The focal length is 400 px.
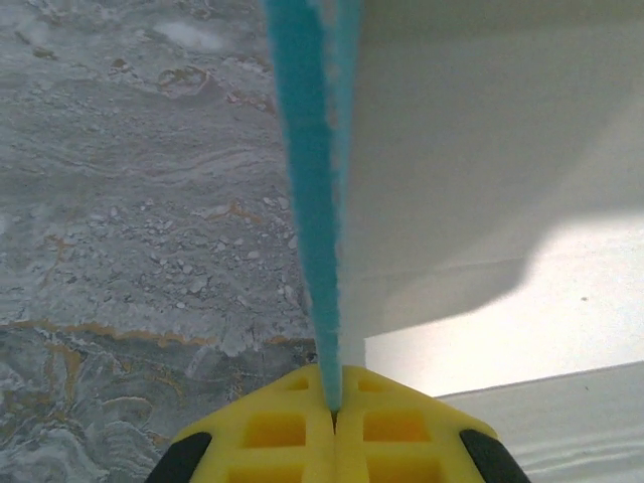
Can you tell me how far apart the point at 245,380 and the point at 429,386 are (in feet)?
0.204

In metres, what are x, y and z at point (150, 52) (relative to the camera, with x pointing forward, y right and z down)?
(0.177, -0.080, -0.086)

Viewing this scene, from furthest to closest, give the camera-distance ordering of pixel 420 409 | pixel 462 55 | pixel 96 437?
1. pixel 462 55
2. pixel 96 437
3. pixel 420 409

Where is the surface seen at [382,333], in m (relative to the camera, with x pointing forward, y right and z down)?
(0.137, 0.019, 0.032)

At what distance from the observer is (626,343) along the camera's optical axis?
140mm

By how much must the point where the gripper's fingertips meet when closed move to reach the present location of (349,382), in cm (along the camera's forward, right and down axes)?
(-1.3, 0.3, -0.6)

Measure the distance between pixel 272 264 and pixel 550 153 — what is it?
12.2 cm

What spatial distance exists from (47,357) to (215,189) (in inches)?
3.25

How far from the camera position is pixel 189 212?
153mm

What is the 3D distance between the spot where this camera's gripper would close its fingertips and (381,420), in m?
0.024

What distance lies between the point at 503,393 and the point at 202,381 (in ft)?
0.337

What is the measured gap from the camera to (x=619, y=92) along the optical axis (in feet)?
0.563

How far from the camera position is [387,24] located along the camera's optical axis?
0.577 ft

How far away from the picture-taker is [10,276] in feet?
0.466

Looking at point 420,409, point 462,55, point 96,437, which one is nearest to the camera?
point 420,409

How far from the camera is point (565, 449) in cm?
13.1

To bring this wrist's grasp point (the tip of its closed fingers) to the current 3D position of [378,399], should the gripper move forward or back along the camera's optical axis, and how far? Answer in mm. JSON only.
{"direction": "back", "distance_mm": 20}

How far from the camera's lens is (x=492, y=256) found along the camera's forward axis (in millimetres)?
146

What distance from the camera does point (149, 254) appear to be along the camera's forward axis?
5.79 inches

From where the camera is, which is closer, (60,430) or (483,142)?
(60,430)

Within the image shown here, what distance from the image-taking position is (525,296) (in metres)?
0.142

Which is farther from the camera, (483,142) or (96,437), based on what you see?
(483,142)

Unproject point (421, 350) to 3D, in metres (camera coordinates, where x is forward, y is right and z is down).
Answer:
(0.135, 0.032, 0.037)

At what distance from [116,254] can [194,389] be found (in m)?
0.058

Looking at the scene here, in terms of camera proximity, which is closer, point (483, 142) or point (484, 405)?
point (484, 405)

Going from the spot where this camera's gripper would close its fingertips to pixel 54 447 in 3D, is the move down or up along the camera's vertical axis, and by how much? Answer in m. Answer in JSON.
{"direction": "down", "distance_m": 0.031}

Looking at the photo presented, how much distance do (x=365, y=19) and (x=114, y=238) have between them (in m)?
0.141
